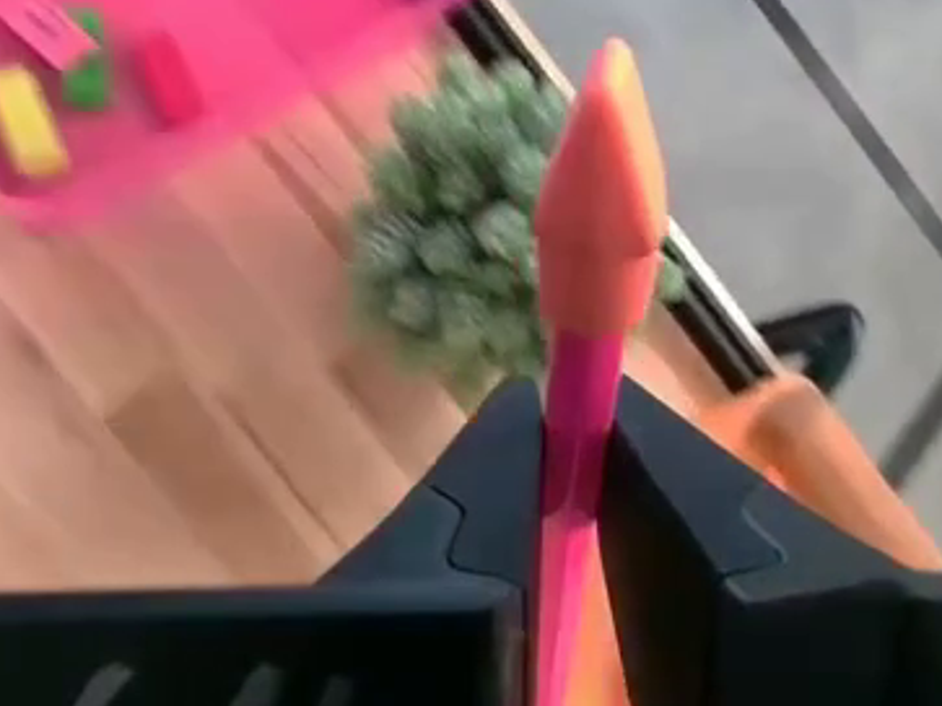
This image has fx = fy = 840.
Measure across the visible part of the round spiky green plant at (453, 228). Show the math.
Real size ~ 13.8 cm
Opposite edges: (442, 373), (468, 58)
Apparent size = sqrt((468 - 442)**2 + (373 - 58)**2) = 316 px
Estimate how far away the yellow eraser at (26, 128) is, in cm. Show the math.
Real size ~ 5.2 cm
Opposite edges: (2, 69), (45, 174)
Apparent size = sqrt((45 - 2)**2 + (174 - 69)**2) = 113 px
Distance from the camera = focal length * real size / apparent size = 840 * 5.2 / 113 = 38.7 cm
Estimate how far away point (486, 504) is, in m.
0.07
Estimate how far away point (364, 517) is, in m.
0.41
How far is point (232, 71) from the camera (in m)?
0.43
